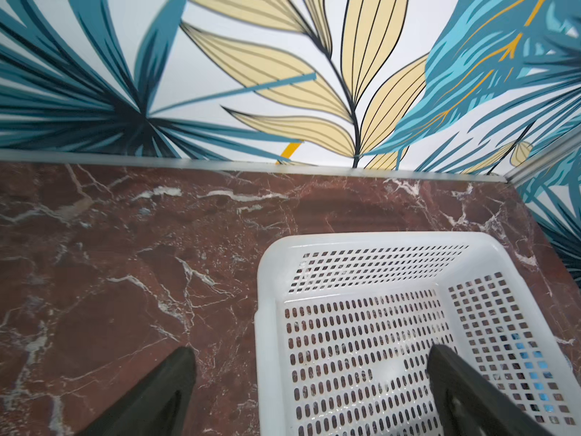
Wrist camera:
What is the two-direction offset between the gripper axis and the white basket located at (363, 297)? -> right by 7.5 cm, down by 16.5 cm
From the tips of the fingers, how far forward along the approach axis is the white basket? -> 20.0 cm
